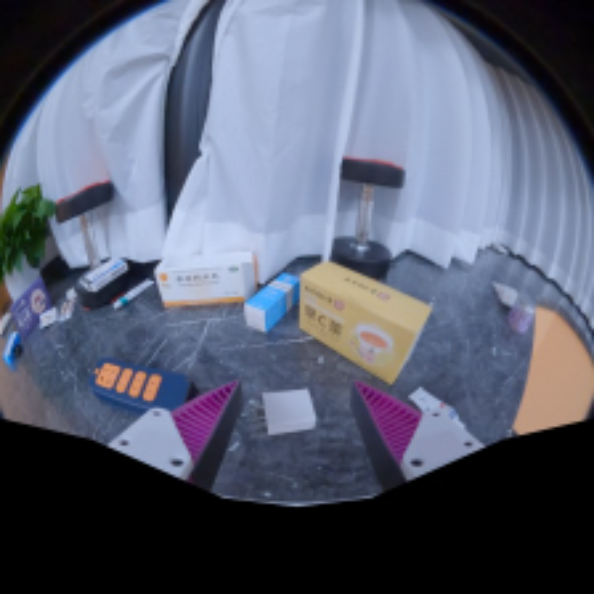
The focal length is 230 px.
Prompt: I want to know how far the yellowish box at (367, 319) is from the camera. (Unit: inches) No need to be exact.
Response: 10 in

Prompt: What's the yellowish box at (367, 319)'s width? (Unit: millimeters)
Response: 109 mm

